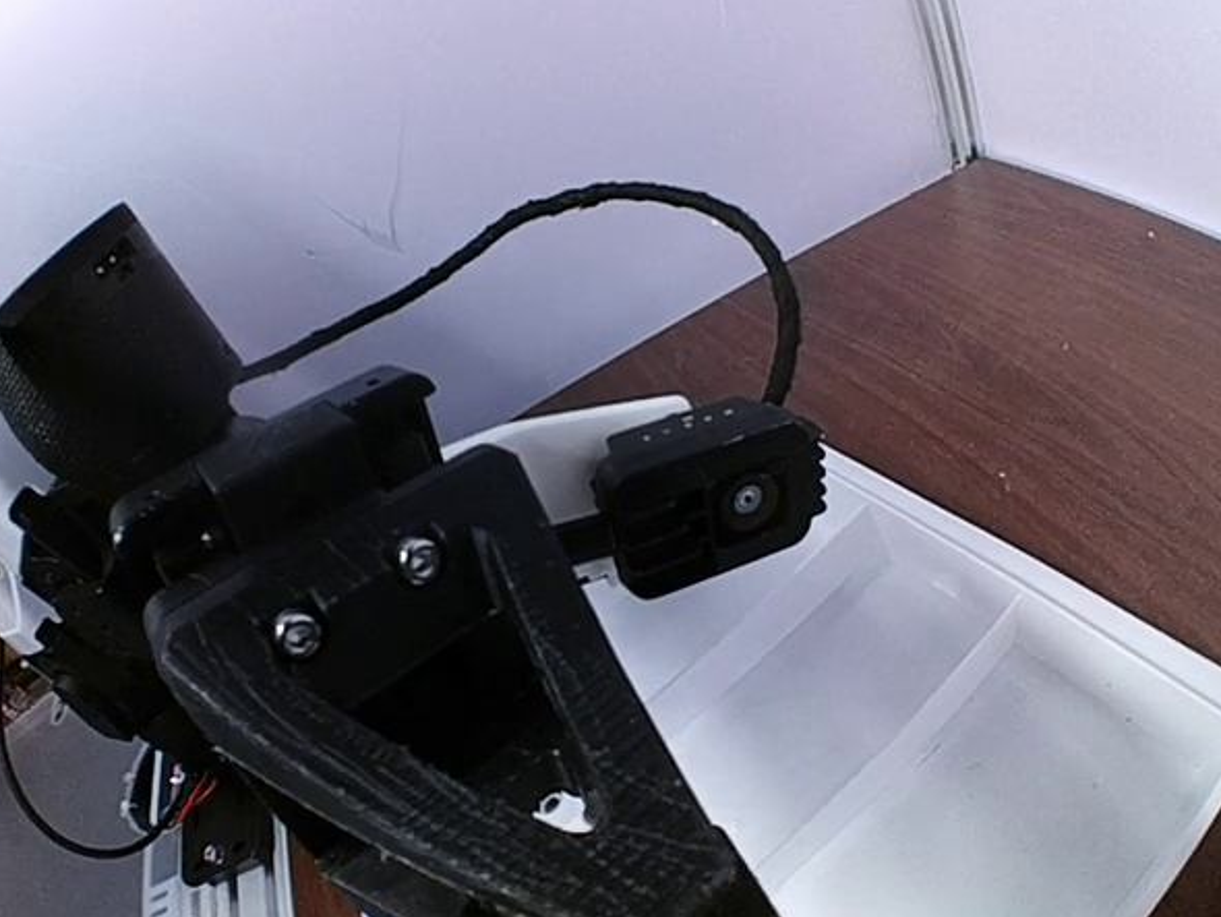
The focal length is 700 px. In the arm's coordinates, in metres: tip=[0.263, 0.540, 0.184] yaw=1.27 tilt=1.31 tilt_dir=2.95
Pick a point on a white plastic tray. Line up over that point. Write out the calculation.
White plastic tray: at (965, 768)
Where the gripper would land: (617, 861)
Gap right in the image ≈ 0.071 m
Gap up in the image ≈ 0.067 m
Image right, in the arm's axes = (cos(yaw), sin(yaw)) = (cos(1.27), sin(1.27)) = (0.296, 0.955)
Image up, in the arm's axes = (-sin(yaw), cos(yaw)) = (-0.955, 0.296)
Move = gap right × image right + gap up × image up = 0.071 × (0.296, 0.955) + 0.067 × (-0.955, 0.296) = (-0.043, 0.088) m
Goal = tip + move = (0.263, 0.540) + (-0.043, 0.088) = (0.220, 0.628) m
Distance to move = √((-0.043)² + 0.088²) = 0.098 m
Lined up before the move (within 0.02 m)? 0.098 ≥ 0.02, so no
